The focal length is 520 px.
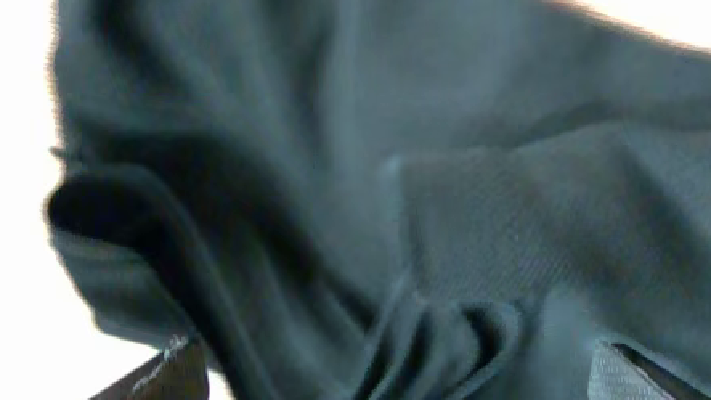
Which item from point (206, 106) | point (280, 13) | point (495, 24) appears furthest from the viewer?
point (206, 106)

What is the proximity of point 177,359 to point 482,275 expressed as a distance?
0.07 metres

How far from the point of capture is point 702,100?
0.12 metres

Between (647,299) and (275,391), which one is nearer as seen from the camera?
(647,299)

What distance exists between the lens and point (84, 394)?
33.1 centimetres

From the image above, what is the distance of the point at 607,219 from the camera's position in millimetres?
122

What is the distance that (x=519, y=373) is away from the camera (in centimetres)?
15.3

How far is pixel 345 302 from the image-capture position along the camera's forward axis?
177mm

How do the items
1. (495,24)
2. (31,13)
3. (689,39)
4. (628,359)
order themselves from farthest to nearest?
(31,13) > (495,24) > (689,39) > (628,359)

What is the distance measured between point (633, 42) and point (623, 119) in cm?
1.9

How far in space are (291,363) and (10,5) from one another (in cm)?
24.9

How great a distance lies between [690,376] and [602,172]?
0.185 ft

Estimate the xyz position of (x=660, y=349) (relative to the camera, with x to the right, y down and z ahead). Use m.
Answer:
(0.077, 0.038, 0.125)

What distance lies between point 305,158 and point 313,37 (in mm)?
41

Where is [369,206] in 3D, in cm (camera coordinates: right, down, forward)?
(0.5, 0.2, 17.1)

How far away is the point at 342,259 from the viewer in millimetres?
179

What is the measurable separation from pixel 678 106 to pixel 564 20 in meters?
0.04

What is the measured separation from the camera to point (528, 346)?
149mm

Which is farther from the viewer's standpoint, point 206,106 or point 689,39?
point 206,106

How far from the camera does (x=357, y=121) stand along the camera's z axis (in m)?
0.17

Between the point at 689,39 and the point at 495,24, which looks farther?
the point at 495,24

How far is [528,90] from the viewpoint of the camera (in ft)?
0.46

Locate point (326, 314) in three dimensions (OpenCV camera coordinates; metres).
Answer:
(-0.009, 0.038, 0.178)
